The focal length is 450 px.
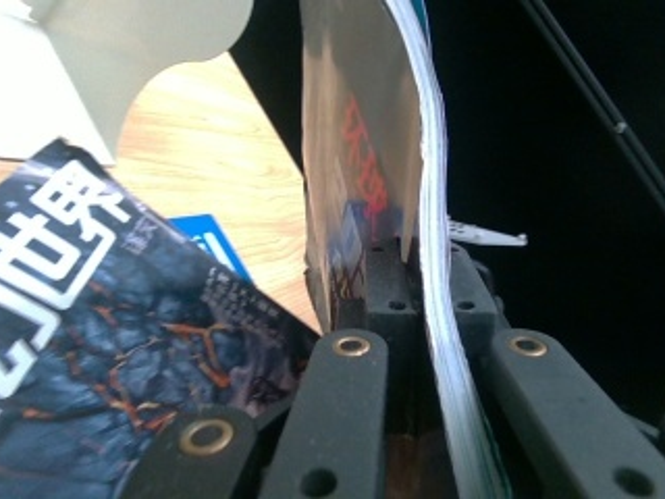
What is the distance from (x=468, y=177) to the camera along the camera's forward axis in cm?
115.3

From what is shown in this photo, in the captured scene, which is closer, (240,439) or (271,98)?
(240,439)

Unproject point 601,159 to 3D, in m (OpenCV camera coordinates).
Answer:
(0.615, -0.207, 0.983)

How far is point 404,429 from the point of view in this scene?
0.275 feet

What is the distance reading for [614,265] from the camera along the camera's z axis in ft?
3.266

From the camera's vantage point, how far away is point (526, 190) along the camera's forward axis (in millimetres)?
1076

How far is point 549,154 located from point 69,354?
1087 mm

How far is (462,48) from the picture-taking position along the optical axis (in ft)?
3.687

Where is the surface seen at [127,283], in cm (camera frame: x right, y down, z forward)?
(-10.4, 1.8, 23.9)

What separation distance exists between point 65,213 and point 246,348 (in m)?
0.120

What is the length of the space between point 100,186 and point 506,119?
3.405ft

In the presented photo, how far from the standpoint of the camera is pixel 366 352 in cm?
7.1

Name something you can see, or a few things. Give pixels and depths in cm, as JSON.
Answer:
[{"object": "dark magazine", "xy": [80, 344], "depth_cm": 20.1}]

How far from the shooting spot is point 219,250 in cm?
32.2

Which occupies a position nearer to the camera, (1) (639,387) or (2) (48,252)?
(2) (48,252)

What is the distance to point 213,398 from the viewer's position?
23.8cm

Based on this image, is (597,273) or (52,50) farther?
(597,273)

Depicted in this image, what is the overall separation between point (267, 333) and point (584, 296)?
38.53 inches
